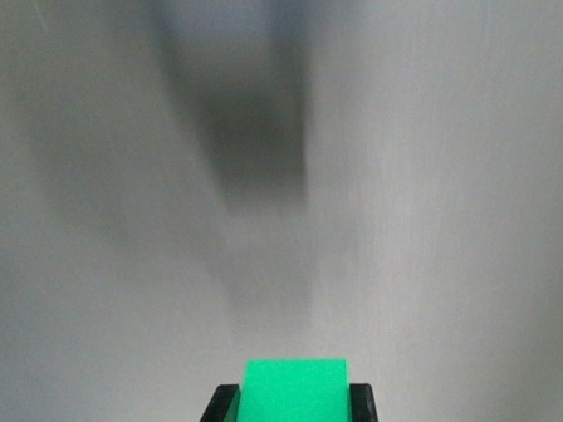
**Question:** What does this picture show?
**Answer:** It shows a green block between two black gripper fingers, in front of a smooth grey surface.

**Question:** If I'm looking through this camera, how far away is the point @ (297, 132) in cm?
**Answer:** 20.0

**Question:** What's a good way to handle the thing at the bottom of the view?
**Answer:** Grip its opposite sides gently and evenly.

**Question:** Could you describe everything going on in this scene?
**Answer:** A bright green block sits at the bottom edge of the view, with a black gripper finger on either side of it. Behind it is a plain, grey, slightly shiny surface with soft, blurry shadows or reflections. Nothing else stands out in the scene.

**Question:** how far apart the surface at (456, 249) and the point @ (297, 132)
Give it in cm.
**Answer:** 9.6

